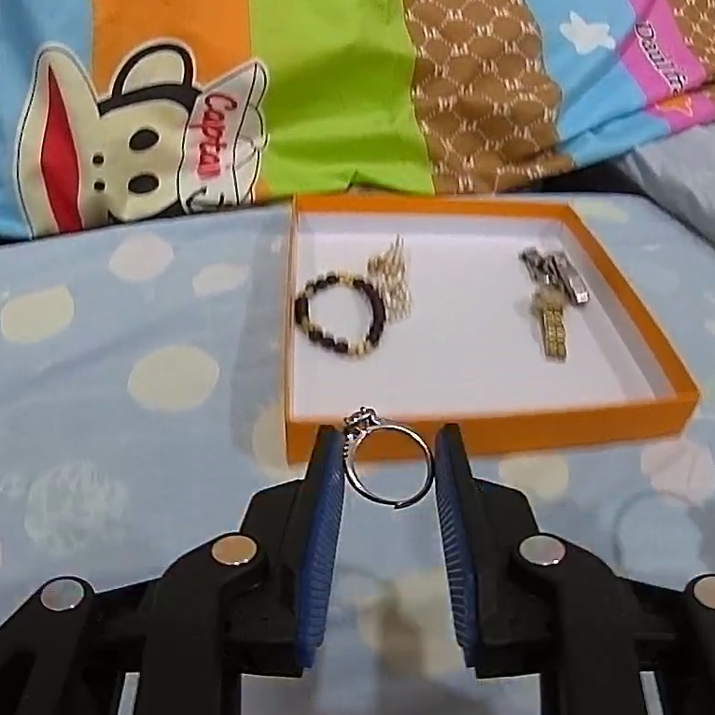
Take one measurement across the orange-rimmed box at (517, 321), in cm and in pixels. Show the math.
Real size ~ 21.8 cm
Edges: (283, 330), (652, 316)
Apparent size = sqrt((652 - 283)**2 + (330 - 316)**2) = 369 px
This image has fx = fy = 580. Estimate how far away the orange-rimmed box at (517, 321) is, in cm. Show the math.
Distance from the camera = focal length * real size / apparent size = 580 * 21.8 / 369 = 34.3 cm
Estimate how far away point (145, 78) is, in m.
0.404
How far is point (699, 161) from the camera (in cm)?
50.7
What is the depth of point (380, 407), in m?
0.284
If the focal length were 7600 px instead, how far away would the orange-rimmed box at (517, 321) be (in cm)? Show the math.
Distance from the camera = focal length * real size / apparent size = 7600 * 21.8 / 369 = 449.0 cm
